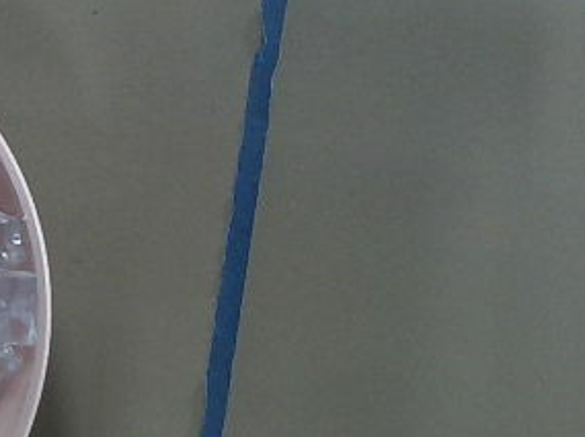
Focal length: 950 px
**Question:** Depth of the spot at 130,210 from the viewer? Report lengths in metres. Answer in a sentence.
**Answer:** From the viewpoint of this photo, the spot at 130,210 is 0.379 meters away.

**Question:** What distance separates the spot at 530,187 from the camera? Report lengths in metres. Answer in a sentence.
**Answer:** Seen from the camera, the spot at 530,187 lies at a depth of 0.390 meters.

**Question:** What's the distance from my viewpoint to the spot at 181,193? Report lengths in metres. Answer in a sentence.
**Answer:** The spot at 181,193 appears at a camera distance of 0.381 meters.

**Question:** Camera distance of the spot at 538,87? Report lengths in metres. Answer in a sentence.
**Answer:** From the lens, the spot at 538,87 is about 0.390 meters away.

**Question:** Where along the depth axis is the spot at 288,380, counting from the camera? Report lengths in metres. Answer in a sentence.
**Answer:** The spot at 288,380 is at a depth of 0.383 meters.

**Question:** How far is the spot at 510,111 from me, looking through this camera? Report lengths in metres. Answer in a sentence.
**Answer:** The range from the camera to the spot at 510,111 is 0.389 meters.

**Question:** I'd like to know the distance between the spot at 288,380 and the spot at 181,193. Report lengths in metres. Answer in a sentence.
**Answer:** The vector from the spot at 288,380 to the spot at 181,193 has a length of 0.086 meters.

